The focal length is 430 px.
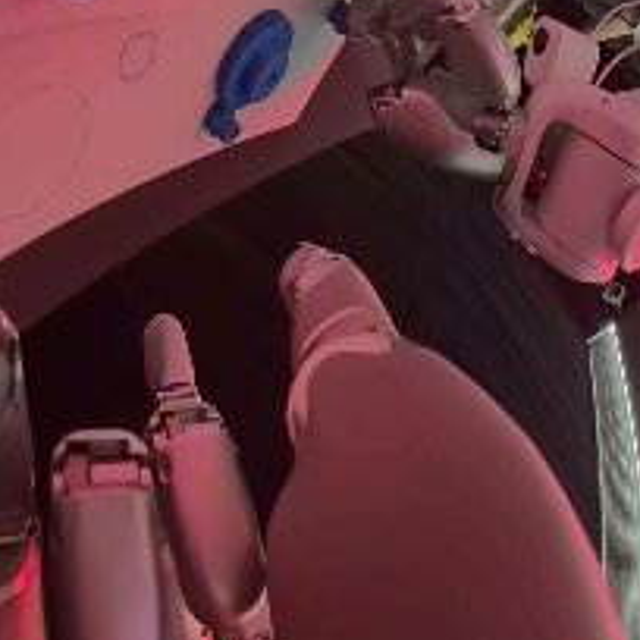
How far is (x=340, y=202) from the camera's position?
4.704 feet

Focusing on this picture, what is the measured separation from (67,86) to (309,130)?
386 mm

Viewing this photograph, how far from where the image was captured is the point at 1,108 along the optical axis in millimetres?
128

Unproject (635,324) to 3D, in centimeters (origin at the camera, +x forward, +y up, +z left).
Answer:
(227.3, 5.4, -198.6)

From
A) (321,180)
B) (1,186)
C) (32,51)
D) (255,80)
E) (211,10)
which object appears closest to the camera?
(32,51)

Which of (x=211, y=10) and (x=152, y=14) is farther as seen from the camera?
(x=211, y=10)

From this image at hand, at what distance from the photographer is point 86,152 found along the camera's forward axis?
0.194 m

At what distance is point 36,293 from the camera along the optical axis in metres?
0.246

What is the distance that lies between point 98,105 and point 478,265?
76.40 inches

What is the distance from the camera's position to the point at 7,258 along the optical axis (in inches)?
7.70

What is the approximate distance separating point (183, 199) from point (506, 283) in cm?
199.5

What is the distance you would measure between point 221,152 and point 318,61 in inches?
4.28

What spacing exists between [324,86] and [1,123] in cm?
35.9

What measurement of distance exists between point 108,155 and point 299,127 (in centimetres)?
29.5

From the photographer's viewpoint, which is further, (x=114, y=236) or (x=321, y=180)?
(x=321, y=180)

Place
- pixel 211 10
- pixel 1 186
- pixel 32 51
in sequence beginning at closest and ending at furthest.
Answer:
pixel 32 51, pixel 1 186, pixel 211 10

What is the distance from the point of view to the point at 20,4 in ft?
0.320

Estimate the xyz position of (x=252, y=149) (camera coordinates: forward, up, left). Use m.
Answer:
(0.413, 0.139, 0.065)

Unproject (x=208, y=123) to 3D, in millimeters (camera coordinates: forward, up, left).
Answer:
(276, 109, 74)

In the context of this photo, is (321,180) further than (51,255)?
Yes

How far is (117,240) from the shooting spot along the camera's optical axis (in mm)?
303

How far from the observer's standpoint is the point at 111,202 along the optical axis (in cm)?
26.2

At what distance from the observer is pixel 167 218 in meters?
0.358
